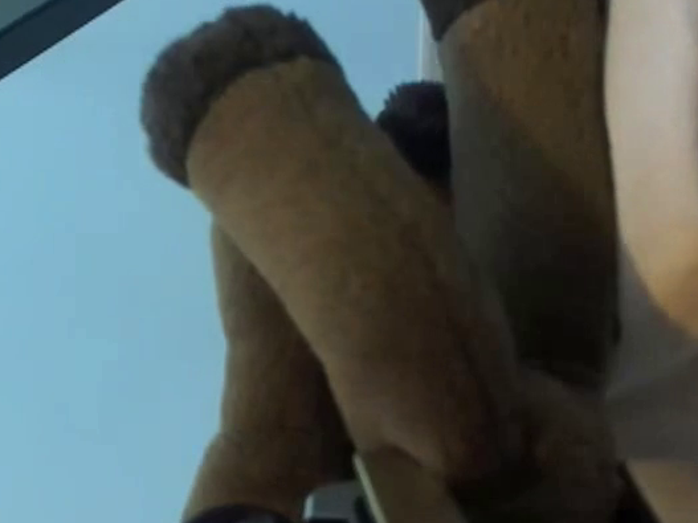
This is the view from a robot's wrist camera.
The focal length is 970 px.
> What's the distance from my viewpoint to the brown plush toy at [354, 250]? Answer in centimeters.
12.3 centimeters
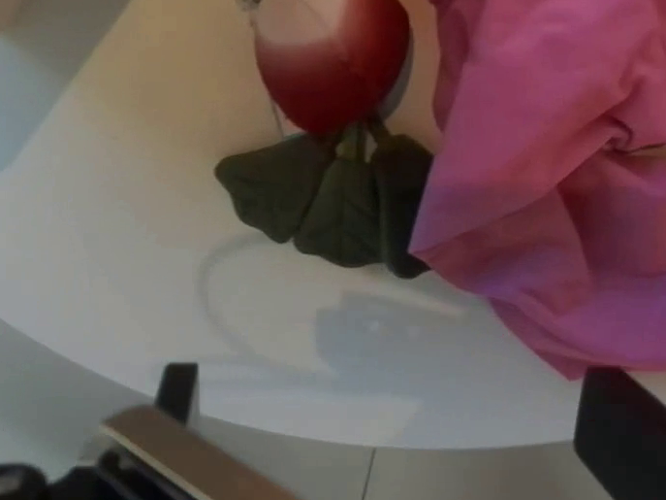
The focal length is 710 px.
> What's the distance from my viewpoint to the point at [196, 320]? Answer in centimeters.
52.3 centimeters
